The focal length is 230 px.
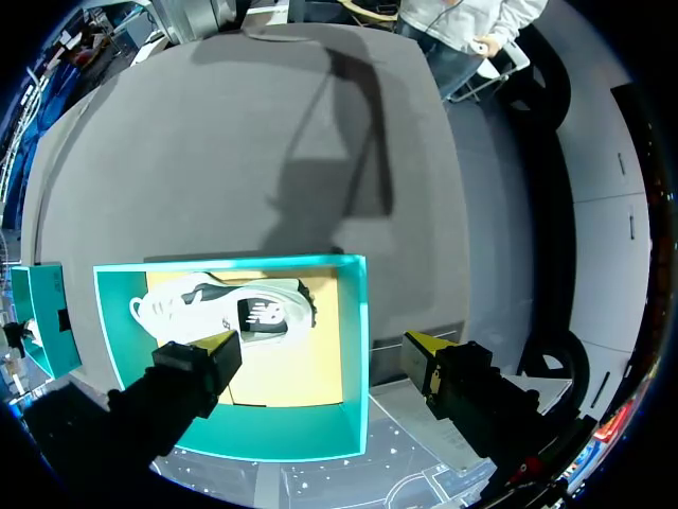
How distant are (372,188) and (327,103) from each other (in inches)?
7.61

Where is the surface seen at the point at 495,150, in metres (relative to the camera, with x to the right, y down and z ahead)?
(1.327, -0.842, 1.315)

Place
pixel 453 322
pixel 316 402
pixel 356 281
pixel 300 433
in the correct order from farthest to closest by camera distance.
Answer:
1. pixel 453 322
2. pixel 316 402
3. pixel 300 433
4. pixel 356 281

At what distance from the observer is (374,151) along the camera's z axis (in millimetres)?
378

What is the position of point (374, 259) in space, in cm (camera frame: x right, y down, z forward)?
(7.3, 0.9, 37.8)

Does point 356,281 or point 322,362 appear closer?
point 356,281

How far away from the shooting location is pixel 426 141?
396 mm

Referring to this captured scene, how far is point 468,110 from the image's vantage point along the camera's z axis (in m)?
1.289

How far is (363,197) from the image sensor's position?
37.5cm

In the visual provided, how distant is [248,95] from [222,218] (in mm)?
255

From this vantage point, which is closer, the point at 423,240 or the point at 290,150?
the point at 290,150

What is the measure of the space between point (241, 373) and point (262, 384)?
43 millimetres

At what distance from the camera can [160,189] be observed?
320mm

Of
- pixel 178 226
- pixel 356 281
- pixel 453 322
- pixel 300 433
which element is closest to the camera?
pixel 356 281

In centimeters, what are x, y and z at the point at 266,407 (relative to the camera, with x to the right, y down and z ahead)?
(-12.3, 29.0, 33.9)

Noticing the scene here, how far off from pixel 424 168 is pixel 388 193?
0.339 feet

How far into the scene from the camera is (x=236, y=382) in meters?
0.334

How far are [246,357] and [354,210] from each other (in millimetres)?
315

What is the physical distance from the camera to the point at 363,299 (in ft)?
0.763

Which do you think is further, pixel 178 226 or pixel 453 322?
pixel 453 322

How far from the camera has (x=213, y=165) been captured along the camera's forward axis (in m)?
0.336

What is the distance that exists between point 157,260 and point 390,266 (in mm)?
426

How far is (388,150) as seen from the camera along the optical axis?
38.2 cm
